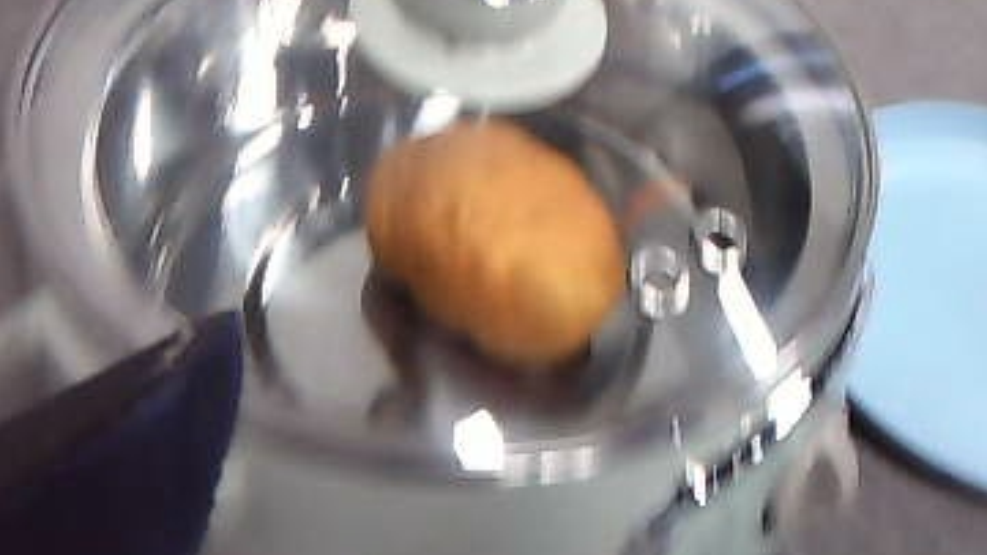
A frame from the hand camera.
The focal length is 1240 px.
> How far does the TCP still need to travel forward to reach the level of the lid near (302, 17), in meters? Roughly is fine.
0.28 m
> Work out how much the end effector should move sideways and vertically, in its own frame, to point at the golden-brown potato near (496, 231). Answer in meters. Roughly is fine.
left by 0.05 m, down by 0.10 m
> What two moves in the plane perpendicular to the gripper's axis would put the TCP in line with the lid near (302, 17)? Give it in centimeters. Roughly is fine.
left by 12 cm, down by 5 cm
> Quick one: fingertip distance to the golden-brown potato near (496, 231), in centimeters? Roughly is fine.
24 cm
